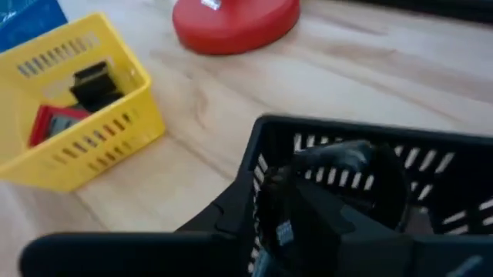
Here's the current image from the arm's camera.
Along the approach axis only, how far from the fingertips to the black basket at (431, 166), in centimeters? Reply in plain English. For the fingertips to be even with the black basket at (431, 166), the arm must advance 1.1 cm.
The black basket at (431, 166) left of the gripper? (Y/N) N
